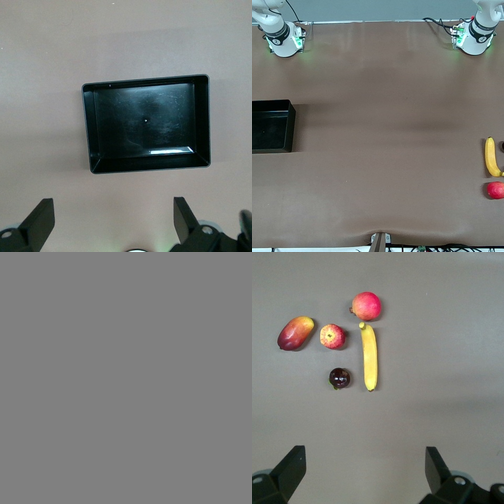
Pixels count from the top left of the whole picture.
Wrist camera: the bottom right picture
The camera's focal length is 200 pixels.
For the fingers to point straight at the apple at pixel (333,337), how much horizontal and vertical travel is needed?
[A] left: 4.4 inches, then down: 5.7 inches [B] left: 4.4 inches, then up: 5.7 inches [C] right: 4.4 inches, then up: 5.7 inches [D] right: 4.4 inches, then down: 5.7 inches
Answer: B
Is the apple at pixel (333,337) still farther away than 10 inches along the line the tool tip is pointing?
[A] Yes [B] No
Answer: A
